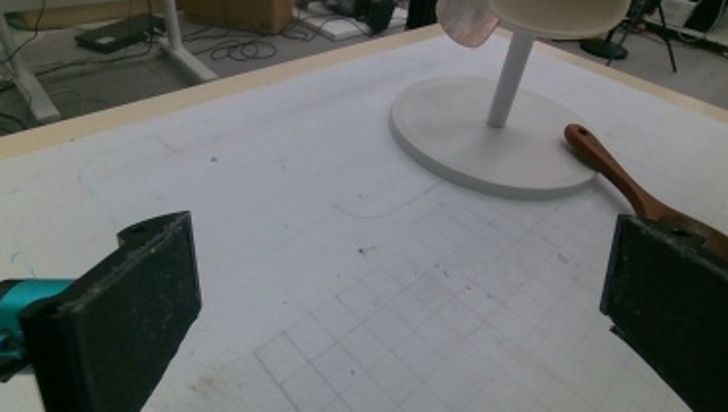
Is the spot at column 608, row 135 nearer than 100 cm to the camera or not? Yes.
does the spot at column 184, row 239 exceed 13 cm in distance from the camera No.
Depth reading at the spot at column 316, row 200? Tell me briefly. Maybe 33.1 cm.
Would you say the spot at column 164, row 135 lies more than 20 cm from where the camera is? Yes.
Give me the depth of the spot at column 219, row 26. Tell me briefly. Close to 227.1 cm.
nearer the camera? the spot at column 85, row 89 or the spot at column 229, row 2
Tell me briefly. the spot at column 85, row 89
